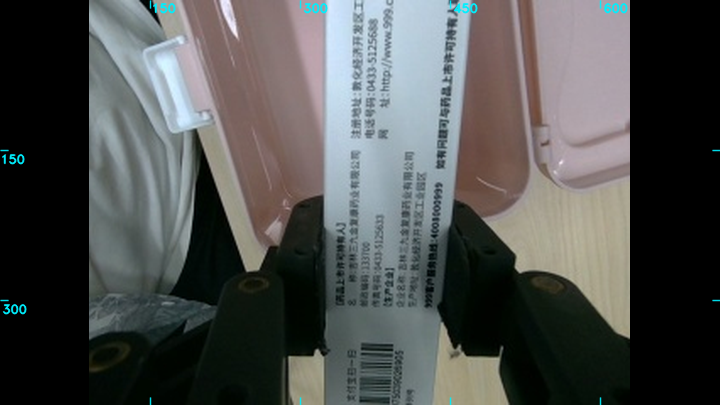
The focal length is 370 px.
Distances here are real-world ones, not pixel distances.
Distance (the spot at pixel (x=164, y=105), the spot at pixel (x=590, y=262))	15.3 in.
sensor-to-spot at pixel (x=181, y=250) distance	14.7 in.
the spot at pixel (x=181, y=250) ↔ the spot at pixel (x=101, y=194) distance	4.0 in.
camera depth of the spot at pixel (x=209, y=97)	7.0 in.
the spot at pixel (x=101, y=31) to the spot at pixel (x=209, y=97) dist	7.9 in.
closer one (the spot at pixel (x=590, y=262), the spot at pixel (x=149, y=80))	The spot at pixel (x=149, y=80).
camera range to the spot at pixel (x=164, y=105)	7.8 in.
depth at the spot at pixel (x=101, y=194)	11.5 in.
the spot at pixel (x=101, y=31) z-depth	11.5 in.
